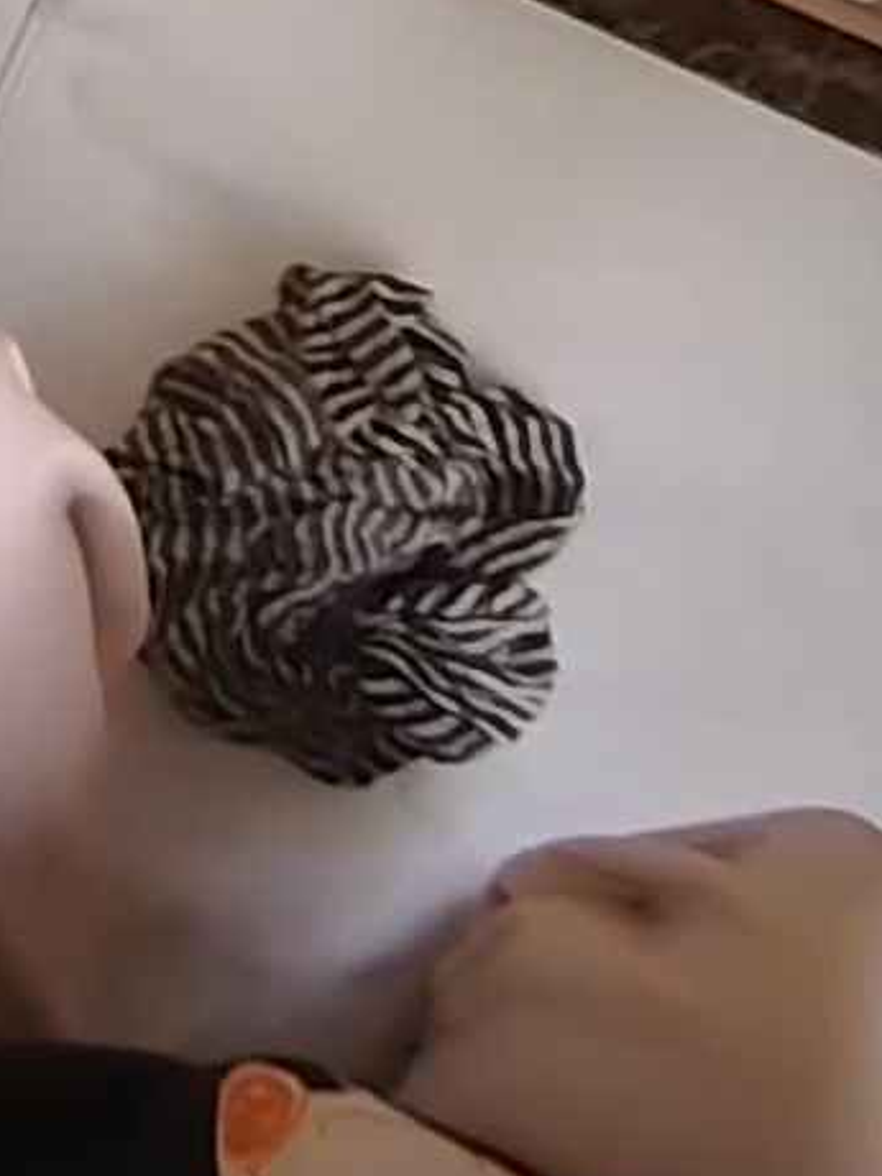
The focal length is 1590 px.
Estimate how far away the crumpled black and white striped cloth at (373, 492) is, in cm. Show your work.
Opposite edges: (344, 269), (344, 788)
Actual span ~ 22.1 cm
Apparent span = 788 - 269 = 519 px
Depth = focal length * actual span / apparent span = 1590 * 22.1 / 519 = 67.7 cm
